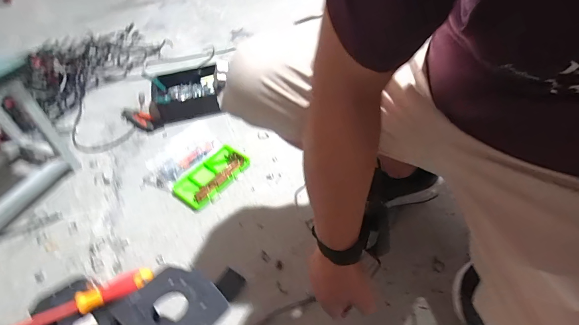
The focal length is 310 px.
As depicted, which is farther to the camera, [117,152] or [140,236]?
[117,152]

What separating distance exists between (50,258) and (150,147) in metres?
0.342

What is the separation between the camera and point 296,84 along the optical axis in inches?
15.62

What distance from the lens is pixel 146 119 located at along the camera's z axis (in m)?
0.960

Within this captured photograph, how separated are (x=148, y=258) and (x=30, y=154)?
1.631 ft

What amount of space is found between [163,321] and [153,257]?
0.897 ft

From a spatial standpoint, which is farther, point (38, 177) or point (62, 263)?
point (38, 177)

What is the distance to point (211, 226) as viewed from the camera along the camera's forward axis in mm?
699

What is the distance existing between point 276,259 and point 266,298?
8.5cm

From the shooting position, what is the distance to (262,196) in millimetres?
758

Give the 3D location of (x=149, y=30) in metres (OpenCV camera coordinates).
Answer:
(-0.622, -0.588, 1.388)

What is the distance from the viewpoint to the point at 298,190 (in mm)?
762

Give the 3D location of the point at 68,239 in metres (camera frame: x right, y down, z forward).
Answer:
(-0.486, 0.169, 0.686)

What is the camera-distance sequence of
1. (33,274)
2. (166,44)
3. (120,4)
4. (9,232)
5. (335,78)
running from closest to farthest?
(335,78)
(33,274)
(9,232)
(166,44)
(120,4)

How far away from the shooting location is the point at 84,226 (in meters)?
0.712

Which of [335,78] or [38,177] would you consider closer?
[335,78]

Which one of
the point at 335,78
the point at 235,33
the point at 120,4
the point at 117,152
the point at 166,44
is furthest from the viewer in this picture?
the point at 120,4

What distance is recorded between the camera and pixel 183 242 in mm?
687

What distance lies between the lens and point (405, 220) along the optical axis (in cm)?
67.9

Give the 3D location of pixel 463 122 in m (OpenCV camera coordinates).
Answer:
(0.195, -0.045, 0.349)

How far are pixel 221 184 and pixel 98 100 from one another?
611 mm

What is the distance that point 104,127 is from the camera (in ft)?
3.081

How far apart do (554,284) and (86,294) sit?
59.3 cm
